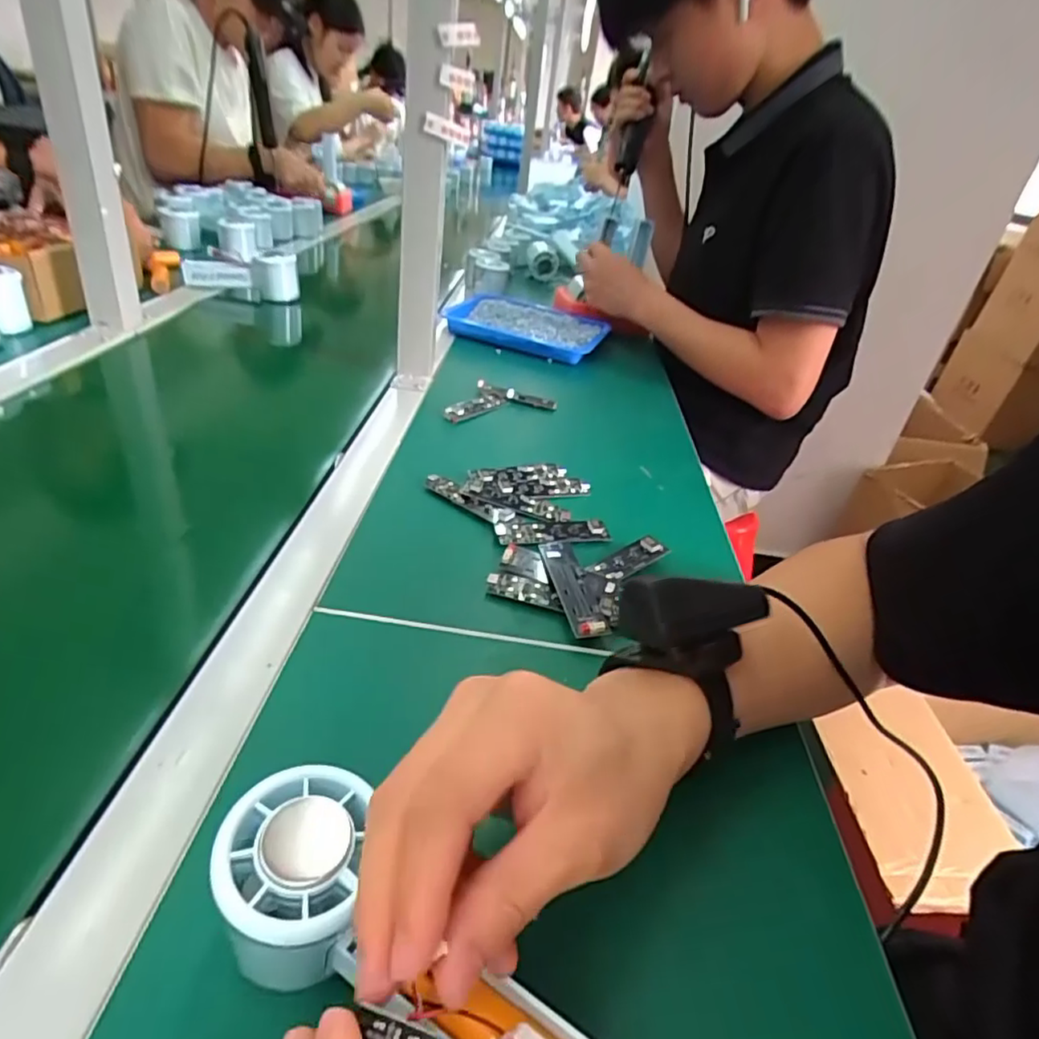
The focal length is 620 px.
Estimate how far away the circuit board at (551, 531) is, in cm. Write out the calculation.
Edge pixels: (494, 531), (608, 532)
Actual size ≈ 9.0 cm
Size in the image = √((608 - 494)² + (532 - 531)²) = 114 px
Distance from the camera = focal length × actual size / size in the image = 620 × 9.0 / 114 = 48.9 cm
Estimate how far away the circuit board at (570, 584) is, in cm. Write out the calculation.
Edge pixels: (551, 542), (594, 637)
Actual size ≈ 7.2 cm
Size in the image = √((594 - 551)² + (637 - 542)²) = 104 px
Distance from the camera = focal length × actual size / size in the image = 620 × 7.2 / 104 = 42.9 cm
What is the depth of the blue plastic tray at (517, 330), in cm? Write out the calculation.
Edge pixels: (448, 307), (599, 345)
Actual size ≈ 23.3 cm
Size in the image = √((599 - 448)² + (345 - 307)²) = 156 px
Distance from the camera = focal length × actual size / size in the image = 620 × 23.3 / 156 = 92.6 cm
